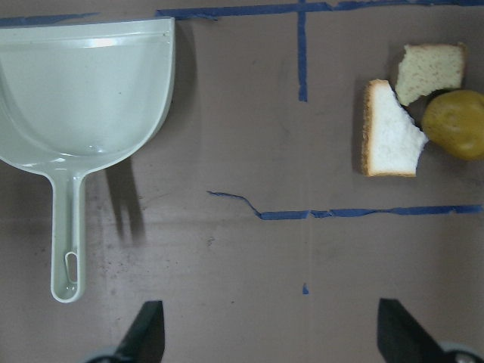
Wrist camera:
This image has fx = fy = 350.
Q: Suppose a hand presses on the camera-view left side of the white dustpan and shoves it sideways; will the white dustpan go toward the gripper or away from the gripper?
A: toward the gripper
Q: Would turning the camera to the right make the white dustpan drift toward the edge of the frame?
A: yes
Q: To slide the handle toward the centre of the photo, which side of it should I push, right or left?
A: left
